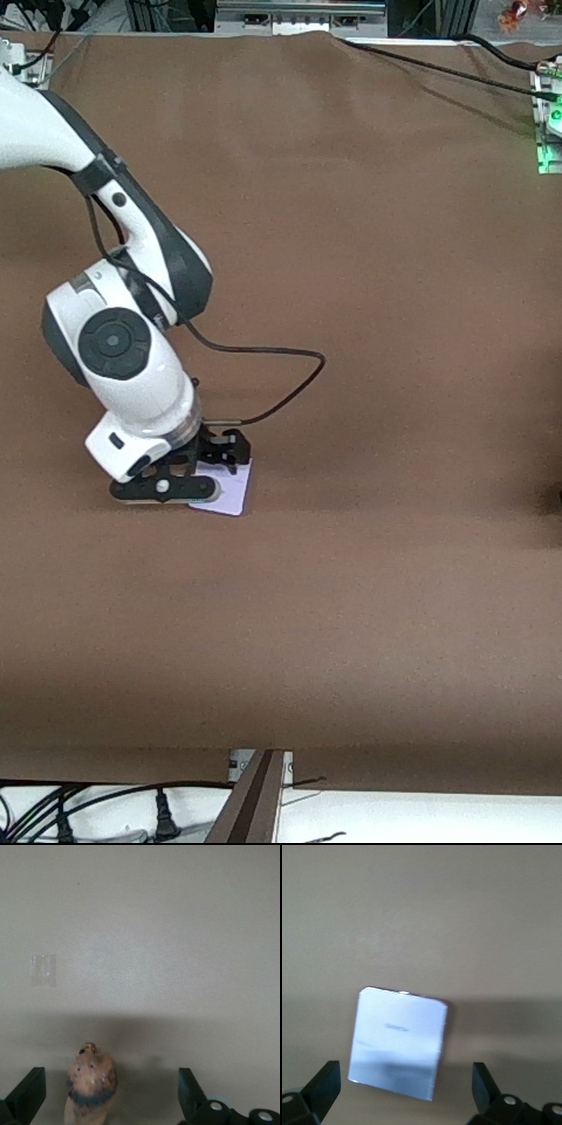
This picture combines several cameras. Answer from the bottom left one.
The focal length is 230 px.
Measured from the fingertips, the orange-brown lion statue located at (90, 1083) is 3.4 cm away.
